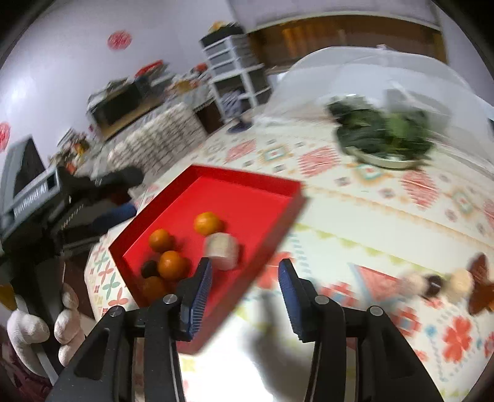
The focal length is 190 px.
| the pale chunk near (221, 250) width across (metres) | 0.040 |
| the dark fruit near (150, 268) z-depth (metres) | 0.222 |
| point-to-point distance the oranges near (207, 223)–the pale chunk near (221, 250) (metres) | 0.059 |
